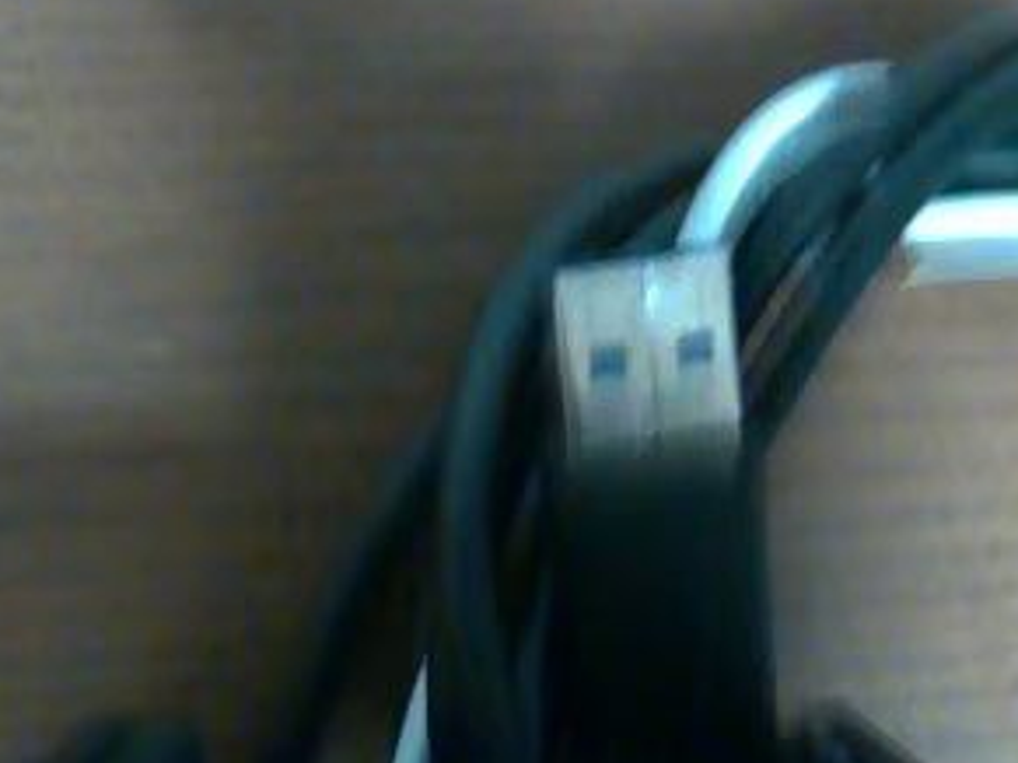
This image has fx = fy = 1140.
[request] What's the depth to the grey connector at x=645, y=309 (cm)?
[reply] 7.7
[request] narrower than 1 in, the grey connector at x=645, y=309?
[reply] yes
